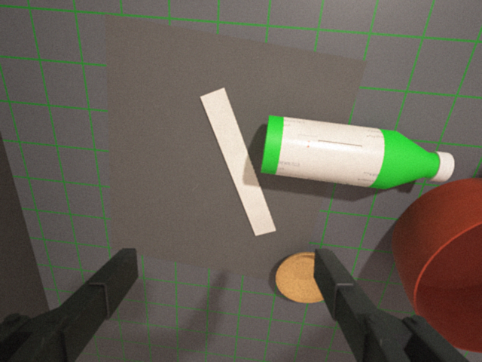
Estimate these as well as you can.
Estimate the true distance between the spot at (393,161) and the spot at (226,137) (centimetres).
17
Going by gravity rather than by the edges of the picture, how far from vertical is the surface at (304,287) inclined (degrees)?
58
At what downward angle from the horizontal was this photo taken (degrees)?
66
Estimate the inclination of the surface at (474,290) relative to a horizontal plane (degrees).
78
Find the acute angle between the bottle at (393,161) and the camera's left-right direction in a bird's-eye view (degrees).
6
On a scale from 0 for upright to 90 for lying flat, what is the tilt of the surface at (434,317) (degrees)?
6
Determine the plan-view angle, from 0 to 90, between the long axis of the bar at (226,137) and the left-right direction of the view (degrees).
70
